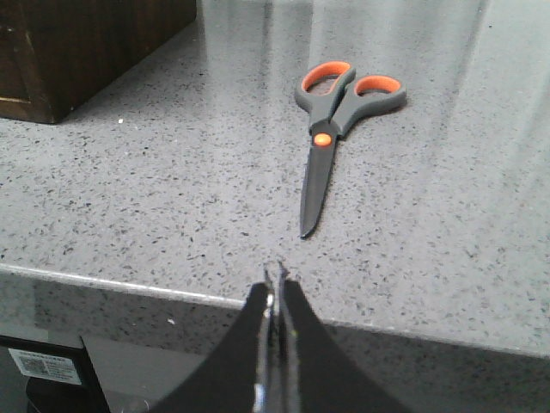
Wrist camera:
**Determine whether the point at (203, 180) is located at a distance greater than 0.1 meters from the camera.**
yes

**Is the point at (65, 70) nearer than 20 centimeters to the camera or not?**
no

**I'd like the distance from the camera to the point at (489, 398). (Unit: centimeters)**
I'd estimate 17.0 centimeters.

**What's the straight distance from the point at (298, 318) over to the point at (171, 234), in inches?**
Best guess: 4.9 inches.

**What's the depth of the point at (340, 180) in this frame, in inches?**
Looks like 9.3 inches.

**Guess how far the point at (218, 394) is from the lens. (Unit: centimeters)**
About 6.0 centimeters from the camera.

